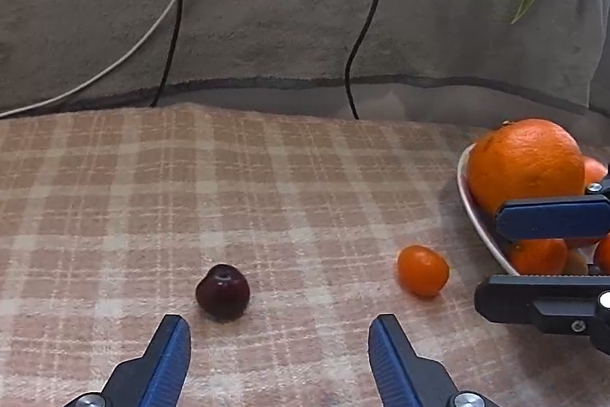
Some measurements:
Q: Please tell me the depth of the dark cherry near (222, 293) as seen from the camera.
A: about 17.1 cm
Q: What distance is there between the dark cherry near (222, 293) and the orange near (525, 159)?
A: about 16.6 cm
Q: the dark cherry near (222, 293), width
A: about 2.2 cm
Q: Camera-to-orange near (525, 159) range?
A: about 18.8 cm
